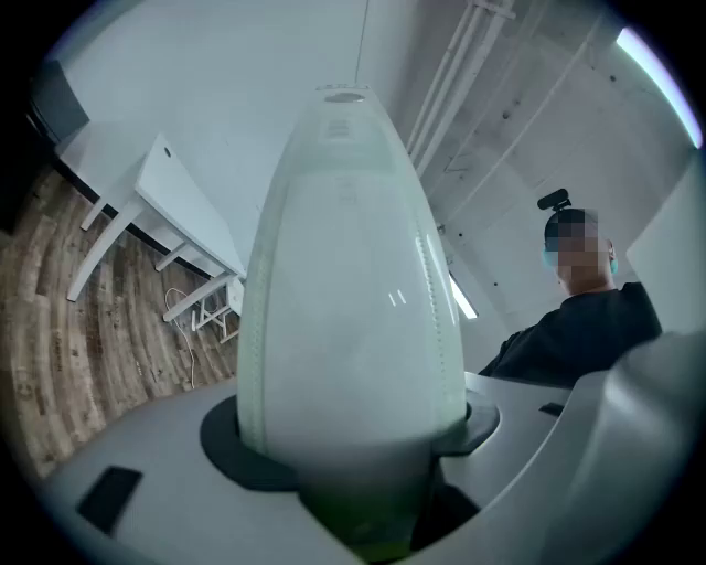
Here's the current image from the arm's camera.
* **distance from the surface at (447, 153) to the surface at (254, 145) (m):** 2.1
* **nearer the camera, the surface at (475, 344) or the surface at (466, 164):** surface at (466, 164)
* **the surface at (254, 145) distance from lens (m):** 0.9
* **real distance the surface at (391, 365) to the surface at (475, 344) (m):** 3.4
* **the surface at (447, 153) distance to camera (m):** 1.6
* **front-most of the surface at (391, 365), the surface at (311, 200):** surface at (391, 365)
